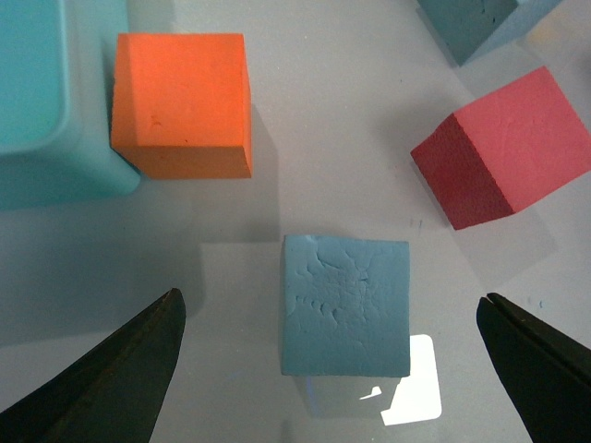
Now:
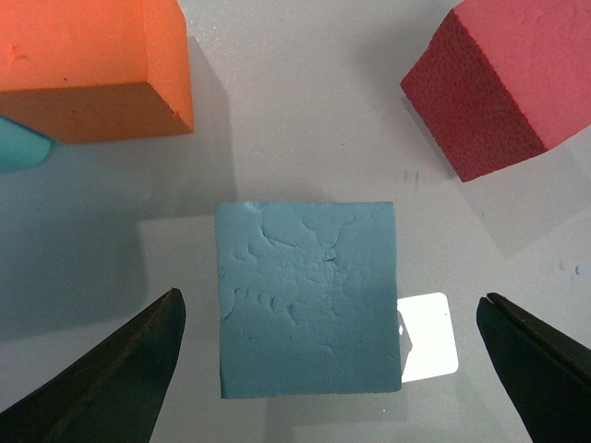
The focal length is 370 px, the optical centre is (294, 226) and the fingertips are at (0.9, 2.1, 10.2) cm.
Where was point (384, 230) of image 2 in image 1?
[402, 261]
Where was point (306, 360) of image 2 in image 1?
[343, 350]
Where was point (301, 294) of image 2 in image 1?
[342, 302]
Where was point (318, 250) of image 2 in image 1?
[355, 272]
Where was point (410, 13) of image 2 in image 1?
[419, 99]
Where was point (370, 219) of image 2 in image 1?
[392, 253]
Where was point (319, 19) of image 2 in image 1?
[348, 98]
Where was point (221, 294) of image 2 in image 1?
[286, 299]
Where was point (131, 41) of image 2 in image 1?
[233, 117]
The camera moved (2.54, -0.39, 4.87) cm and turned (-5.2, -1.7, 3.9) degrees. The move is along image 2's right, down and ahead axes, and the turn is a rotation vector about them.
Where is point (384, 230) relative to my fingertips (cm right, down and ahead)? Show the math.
Same point in image 1: (402, 261)
Lens distortion: small
With the camera's turn undone = (402, 261) rotated by (5.2, 1.7, -3.9) degrees = (415, 220)
Shift in x = 415 - 384 = 31 px
Pixels from centre = 415 - 294 = 121 px
Depth = (focal length × move right - pixels from centre × move ahead) / shift = (370 × 2.54 - 121 × 4.87) / 31 = (939.8 - 589.27) / 31 = 350.53 / 31 = 11.3 cm
Right of the camera = (x - centre x) × depth / focal length = (384 - 294) × 11.3 / 370 = 2.7 cm
Down from the camera = (y - centre y) × depth / focal length = (230 - 226) × 11.3 / 370 = 0.1 cm
From the fingertips = (right, down, depth) - fingertips = (2.7, 0.1, 11.3) - (0.9, 2.1, 10.2) = (1.8, -2.0, 1.1) cm
Between the fingers? no
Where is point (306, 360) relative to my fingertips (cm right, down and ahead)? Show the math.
Same point in image 1: (343, 350)
Lens distortion: small
With the camera's turn undone = (343, 350) rotated by (5.2, 1.7, -3.9) degrees = (360, 310)
Shift in x = 360 - 306 = 54 px
Pixels from centre = 360 - 294 = 66 px
Depth = (focal length × move right - pixels from centre × move ahead) / shift = (370 × 2.54 - 66 × 4.87) / 54 = (939.8 - 321.42) / 54 = 618.38 / 54 = 11.5 cm
Right of the camera = (x - centre x) × depth / focal length = (306 - 294) × 11.5 / 370 = 0.4 cm
Down from the camera = (y - centre y) × depth / focal length = (360 - 226) × 11.5 / 370 = 4.2 cm
From the fingertips = (right, down, depth) - fingertips = (0.4, 4.2, 11.5) - (0.9, 2.1, 10.2) = (-0.5, 2.1, 1.3) cm
Between the fingers? no
